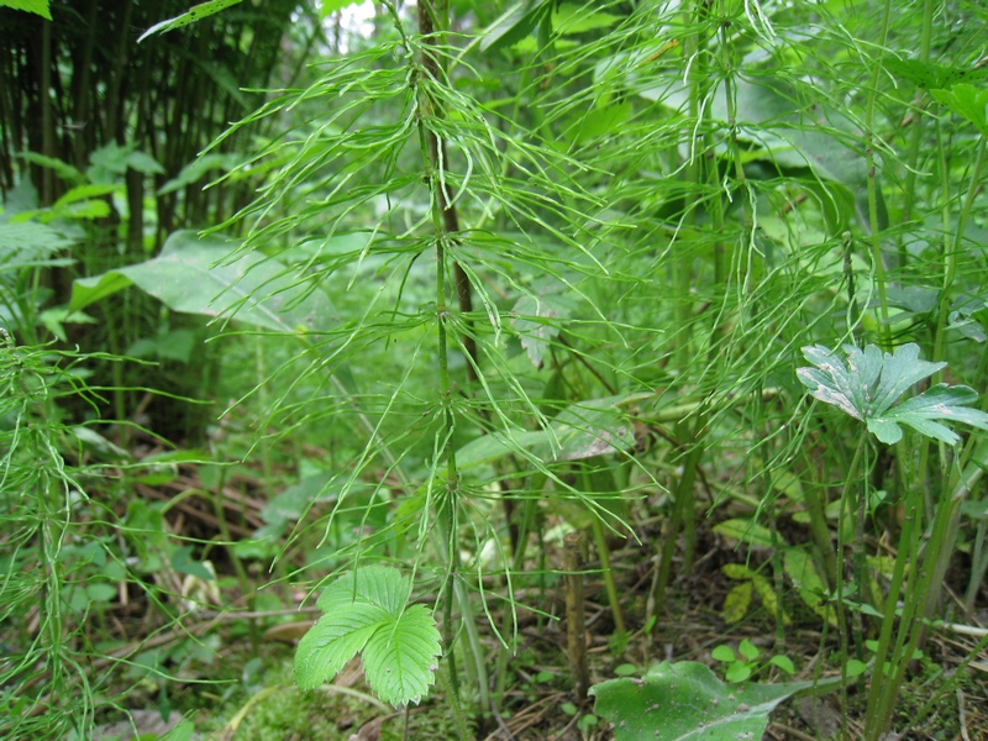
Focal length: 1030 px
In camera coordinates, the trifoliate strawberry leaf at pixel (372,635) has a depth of 49.2 cm.
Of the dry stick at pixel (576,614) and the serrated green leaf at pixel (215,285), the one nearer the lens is the dry stick.
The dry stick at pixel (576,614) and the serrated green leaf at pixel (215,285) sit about 36.1 cm from each other.
